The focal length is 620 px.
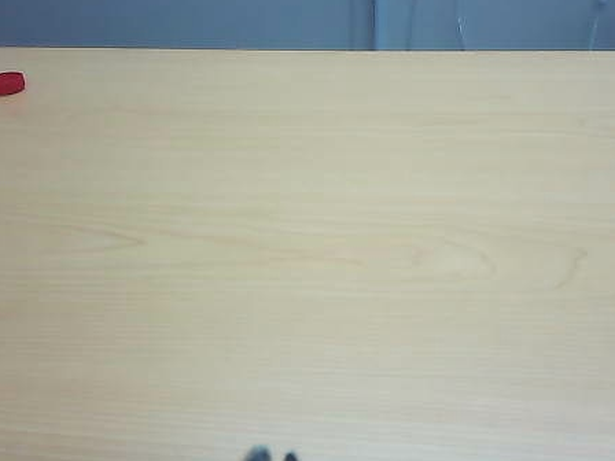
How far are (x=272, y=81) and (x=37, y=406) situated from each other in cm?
41.5

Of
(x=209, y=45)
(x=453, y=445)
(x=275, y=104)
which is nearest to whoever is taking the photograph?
(x=453, y=445)

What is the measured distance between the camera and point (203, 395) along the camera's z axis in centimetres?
28.7

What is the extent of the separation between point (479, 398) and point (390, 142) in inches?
10.49

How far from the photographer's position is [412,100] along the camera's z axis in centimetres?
56.6

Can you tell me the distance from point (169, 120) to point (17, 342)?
27.7 cm

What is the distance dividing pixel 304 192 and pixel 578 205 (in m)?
0.18

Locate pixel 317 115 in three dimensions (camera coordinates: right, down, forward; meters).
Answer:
(0.009, -0.101, 0.548)

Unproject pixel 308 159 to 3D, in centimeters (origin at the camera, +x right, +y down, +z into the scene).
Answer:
(0.1, -5.4, 47.7)

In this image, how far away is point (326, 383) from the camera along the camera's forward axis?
289 mm

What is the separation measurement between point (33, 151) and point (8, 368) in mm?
252

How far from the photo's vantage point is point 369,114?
54.6 centimetres

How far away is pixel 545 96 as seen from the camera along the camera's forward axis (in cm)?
55.8

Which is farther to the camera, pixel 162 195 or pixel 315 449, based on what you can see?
pixel 162 195

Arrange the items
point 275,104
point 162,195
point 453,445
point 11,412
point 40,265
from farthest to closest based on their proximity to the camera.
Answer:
1. point 275,104
2. point 162,195
3. point 40,265
4. point 11,412
5. point 453,445

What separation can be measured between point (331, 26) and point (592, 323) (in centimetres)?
166.3

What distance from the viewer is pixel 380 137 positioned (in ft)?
1.65

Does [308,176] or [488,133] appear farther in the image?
[488,133]

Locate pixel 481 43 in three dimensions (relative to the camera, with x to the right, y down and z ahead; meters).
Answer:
(0.509, -0.550, 1.808)

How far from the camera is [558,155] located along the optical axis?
46.4 centimetres

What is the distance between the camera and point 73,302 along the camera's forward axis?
0.35 m

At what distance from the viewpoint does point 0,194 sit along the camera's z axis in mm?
456

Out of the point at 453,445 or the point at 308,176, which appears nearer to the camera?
the point at 453,445
